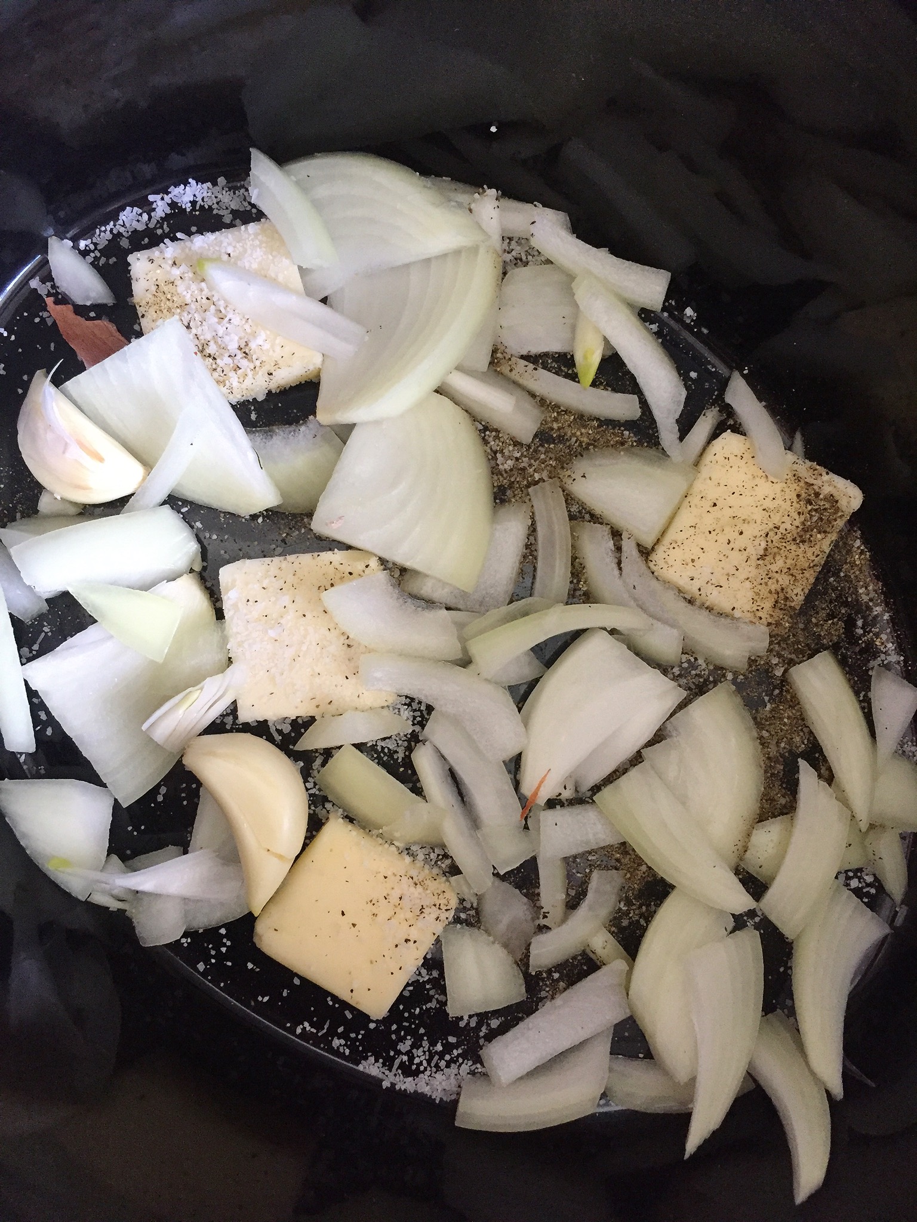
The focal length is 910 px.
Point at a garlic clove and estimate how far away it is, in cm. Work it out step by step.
Position in the image: (253, 804)
Edge pixels: (229, 736), (283, 880)
Size in the image = sqrt((283 - 229)**2 + (880 - 736)**2) = 154 px
Actual size ~ 3.0 cm
Depth = focal length * actual size / size in the image = 910 * 3.0 / 154 = 17.7 cm
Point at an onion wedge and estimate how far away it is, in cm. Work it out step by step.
Position in the image: (722, 1024)
Edge pixels: (688, 1156), (739, 931)
Size in the image = sqrt((739 - 688)**2 + (1156 - 931)**2) = 231 px
Actual size ~ 4.6 cm
Depth = focal length * actual size / size in the image = 910 * 4.6 / 231 = 18.1 cm
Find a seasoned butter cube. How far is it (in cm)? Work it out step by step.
Position in the image: (752, 533)
Edge pixels: (664, 579), (845, 479)
Size in the image = sqrt((845 - 664)**2 + (579 - 479)**2) = 207 px
Actual size ~ 4.2 cm
Depth = focal length * actual size / size in the image = 910 * 4.2 / 207 = 18.5 cm
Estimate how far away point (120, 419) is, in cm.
18.0
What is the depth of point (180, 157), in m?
0.193
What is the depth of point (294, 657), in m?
0.180
